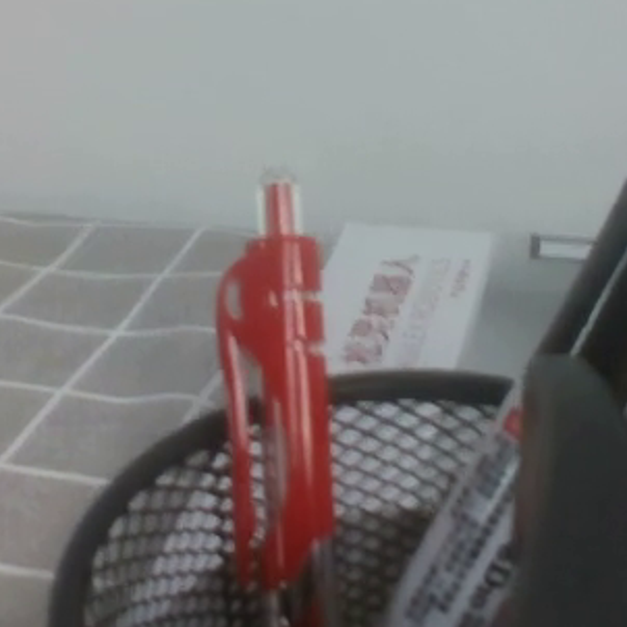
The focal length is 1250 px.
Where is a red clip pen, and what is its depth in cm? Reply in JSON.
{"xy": [268, 306], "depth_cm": 18.9}
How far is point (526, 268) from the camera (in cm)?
40.4
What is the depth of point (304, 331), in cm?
18.8
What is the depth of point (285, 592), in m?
0.182
